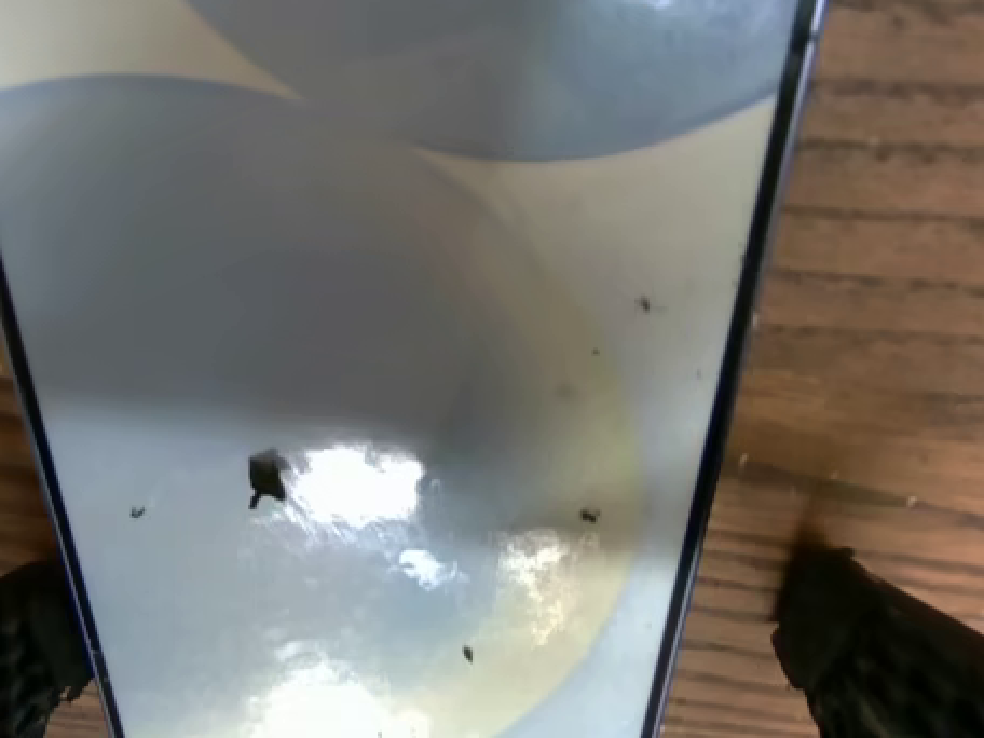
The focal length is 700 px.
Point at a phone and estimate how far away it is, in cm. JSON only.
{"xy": [374, 188], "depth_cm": 6.6}
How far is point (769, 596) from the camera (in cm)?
9.6
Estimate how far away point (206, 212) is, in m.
0.07
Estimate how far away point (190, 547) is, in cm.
8.2
